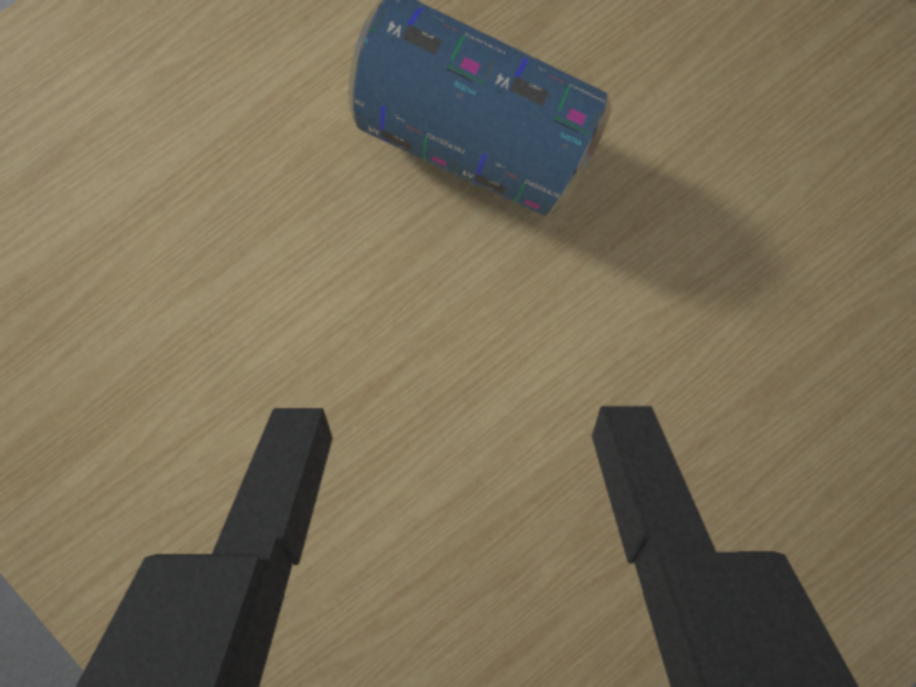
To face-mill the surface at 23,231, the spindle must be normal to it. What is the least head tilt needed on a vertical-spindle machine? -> About 0°
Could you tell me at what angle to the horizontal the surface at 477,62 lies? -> About 8°
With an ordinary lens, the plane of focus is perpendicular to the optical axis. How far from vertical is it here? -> About 87°
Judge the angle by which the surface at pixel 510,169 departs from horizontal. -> About 58°
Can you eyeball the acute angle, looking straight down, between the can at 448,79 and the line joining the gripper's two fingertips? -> About 24°
